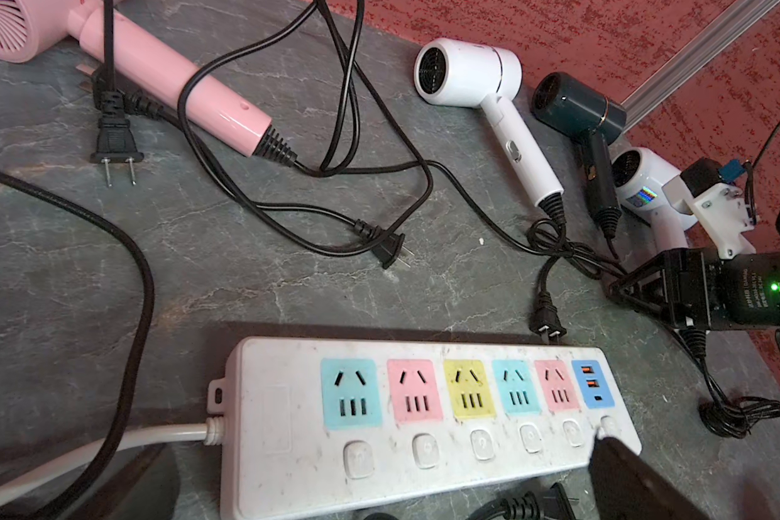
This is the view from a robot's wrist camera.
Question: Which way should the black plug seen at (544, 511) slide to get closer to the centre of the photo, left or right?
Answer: left

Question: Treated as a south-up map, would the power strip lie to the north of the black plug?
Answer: no

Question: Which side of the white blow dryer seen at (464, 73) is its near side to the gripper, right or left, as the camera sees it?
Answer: left

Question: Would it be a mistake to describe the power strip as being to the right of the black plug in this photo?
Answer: yes

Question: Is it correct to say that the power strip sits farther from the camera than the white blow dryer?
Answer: no

